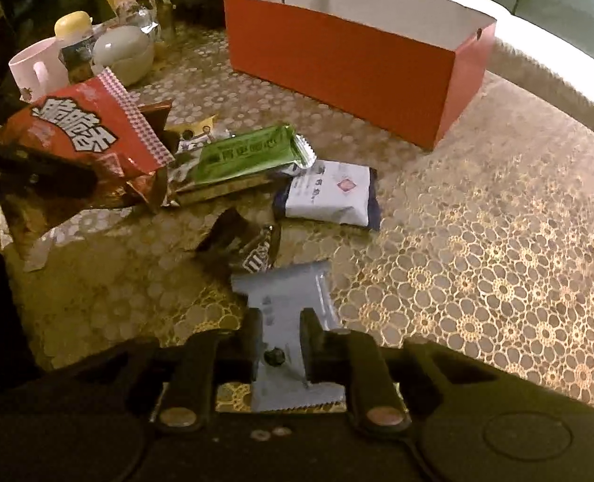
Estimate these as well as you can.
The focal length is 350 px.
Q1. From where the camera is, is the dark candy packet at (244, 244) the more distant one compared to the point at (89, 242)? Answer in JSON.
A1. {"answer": false}

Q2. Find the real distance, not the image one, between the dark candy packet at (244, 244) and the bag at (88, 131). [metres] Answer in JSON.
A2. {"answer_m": 0.116}

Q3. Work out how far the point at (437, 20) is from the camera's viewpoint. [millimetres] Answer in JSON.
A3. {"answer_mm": 388}

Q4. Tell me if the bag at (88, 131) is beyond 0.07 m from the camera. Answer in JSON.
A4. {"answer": true}

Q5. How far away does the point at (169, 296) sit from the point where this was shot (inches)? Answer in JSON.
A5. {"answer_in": 8.9}

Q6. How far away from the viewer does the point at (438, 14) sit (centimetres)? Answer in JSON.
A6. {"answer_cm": 38.0}

